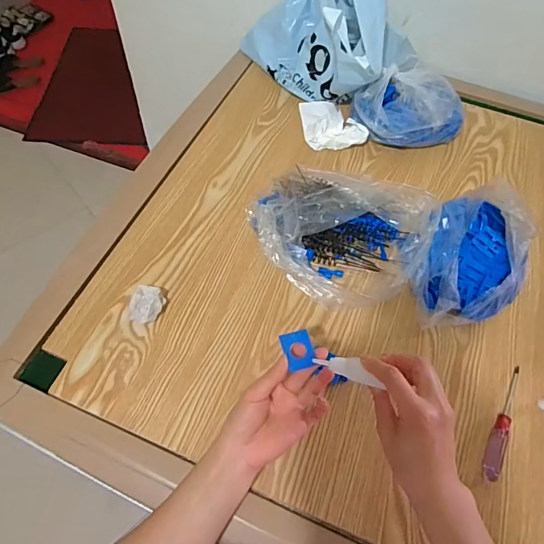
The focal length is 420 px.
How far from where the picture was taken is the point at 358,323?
1.972 feet

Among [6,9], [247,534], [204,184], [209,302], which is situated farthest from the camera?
[6,9]

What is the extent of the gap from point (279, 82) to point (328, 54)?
0.117 m

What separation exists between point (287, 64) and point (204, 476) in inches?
28.87

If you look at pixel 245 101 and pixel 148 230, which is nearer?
pixel 148 230

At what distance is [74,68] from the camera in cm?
211.9

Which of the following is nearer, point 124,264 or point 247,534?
point 247,534

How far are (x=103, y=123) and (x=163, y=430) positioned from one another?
180.0cm

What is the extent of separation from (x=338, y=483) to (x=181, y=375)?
22.7 cm

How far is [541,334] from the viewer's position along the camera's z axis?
0.609 meters

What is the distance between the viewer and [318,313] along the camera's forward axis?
60.3cm

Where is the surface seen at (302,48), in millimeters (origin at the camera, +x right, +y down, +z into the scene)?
(60, -433, 784)

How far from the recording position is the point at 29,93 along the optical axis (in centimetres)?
195.5

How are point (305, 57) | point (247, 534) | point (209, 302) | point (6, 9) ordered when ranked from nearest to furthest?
1. point (247, 534)
2. point (209, 302)
3. point (305, 57)
4. point (6, 9)

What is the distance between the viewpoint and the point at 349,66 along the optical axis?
68.0cm

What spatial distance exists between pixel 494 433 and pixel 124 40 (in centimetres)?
125.6

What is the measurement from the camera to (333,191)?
642 mm

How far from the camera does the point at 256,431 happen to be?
451 millimetres

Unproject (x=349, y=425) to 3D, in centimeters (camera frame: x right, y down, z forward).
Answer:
(9.5, 18.7, 53.7)

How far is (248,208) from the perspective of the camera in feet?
2.223

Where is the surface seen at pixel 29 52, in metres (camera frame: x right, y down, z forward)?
(-1.229, -1.114, 2.083)

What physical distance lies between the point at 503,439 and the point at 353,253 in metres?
0.304

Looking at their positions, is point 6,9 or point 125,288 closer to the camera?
point 125,288
